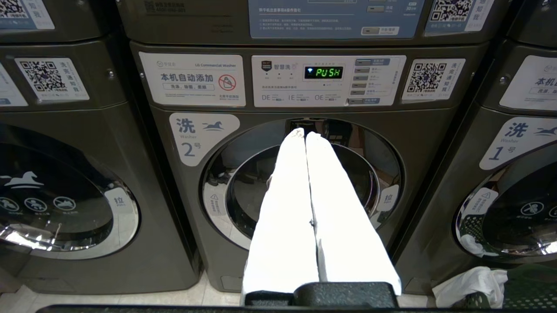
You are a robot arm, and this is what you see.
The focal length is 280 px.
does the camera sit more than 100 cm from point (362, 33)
nope
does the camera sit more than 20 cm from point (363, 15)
yep
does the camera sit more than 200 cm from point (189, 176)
nope
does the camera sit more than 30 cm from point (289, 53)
yep
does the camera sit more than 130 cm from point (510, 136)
nope
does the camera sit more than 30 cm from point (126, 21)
yep
